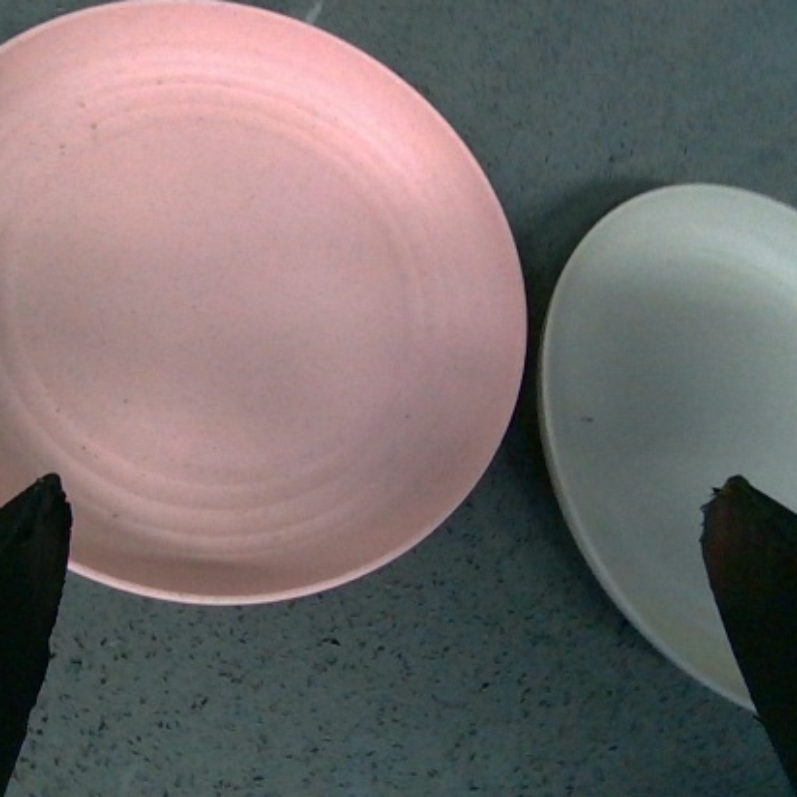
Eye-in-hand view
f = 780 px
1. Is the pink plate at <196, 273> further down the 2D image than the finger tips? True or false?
False.
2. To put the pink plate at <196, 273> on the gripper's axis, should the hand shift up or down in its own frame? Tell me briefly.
You'd move down.
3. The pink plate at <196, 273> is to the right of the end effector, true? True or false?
False.
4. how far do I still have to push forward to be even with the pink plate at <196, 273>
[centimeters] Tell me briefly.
Around 18.3 centimeters forward.
